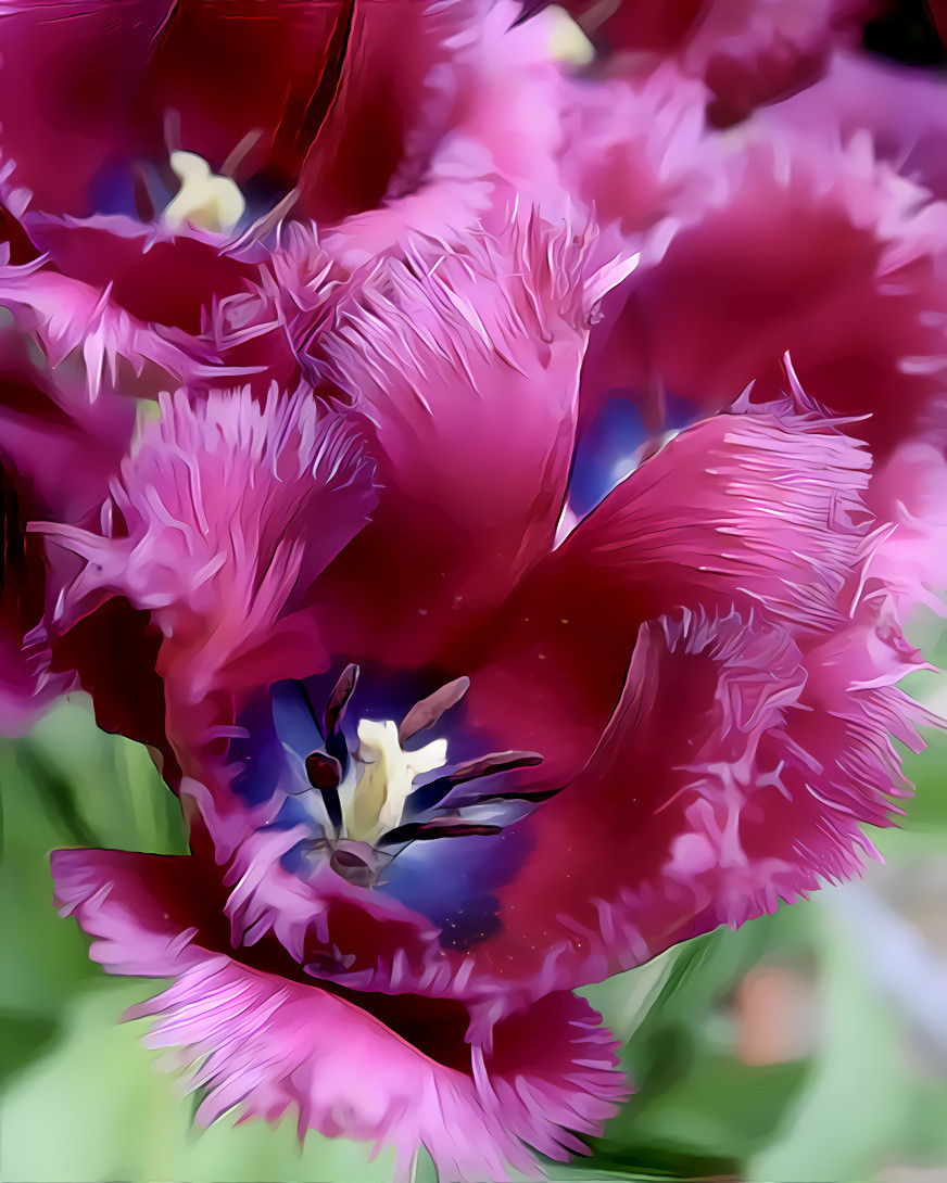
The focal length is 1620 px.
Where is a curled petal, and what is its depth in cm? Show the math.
Pixel: (705, 798)
Opposite edges: (495, 968), (904, 659)
Size in the image = √((904 − 495)² + (968 − 659)²) = 513 px
Real size ≈ 6.7 cm
Depth = focal length × real size ÷ size in the image = 1620 × 6.7 ÷ 513 = 21.2 cm
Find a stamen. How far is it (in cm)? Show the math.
Pixel: (478, 773)
Opposite edges: (411, 796), (541, 762)
Size in the image = √((541 − 411)² + (796 − 762)²) = 134 px
Real size ≈ 1.9 cm
Depth = focal length × real size ÷ size in the image = 1620 × 1.9 ÷ 134 = 23.0 cm
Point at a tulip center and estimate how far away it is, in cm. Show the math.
Pixel: (392, 789)
Opposite edges: (304, 789), (539, 761)
Size in the image = √((539 − 304)² + (789 − 761)²) = 237 px
Real size ≈ 3.4 cm
Depth = focal length × real size ÷ size in the image = 1620 × 3.4 ÷ 237 = 23.2 cm
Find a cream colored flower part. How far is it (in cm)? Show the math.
Pixel: (386, 778)
Opposite edges: (357, 840), (396, 725)
Size in the image = √((396 − 357)² + (840 − 725)²) = 121 px
Real size ≈ 1.7 cm
Depth = focal length × real size ÷ size in the image = 1620 × 1.7 ÷ 121 = 22.8 cm
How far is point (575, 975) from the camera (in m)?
0.209
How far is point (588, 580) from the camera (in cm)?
22.0
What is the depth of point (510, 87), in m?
0.225
